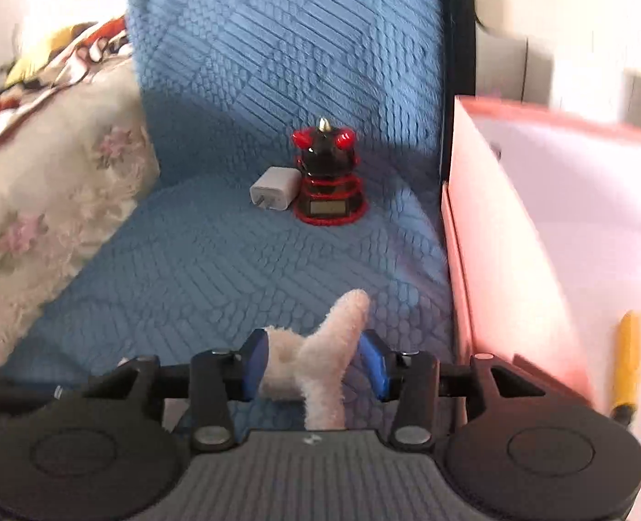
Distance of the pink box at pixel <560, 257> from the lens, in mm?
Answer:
255
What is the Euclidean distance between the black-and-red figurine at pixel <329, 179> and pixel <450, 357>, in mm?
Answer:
198
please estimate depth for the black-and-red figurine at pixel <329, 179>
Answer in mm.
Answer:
318
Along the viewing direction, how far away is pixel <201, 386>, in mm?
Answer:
73
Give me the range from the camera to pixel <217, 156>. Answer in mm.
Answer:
390
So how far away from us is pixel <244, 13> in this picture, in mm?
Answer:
276
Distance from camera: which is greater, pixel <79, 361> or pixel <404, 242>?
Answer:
pixel <404, 242>
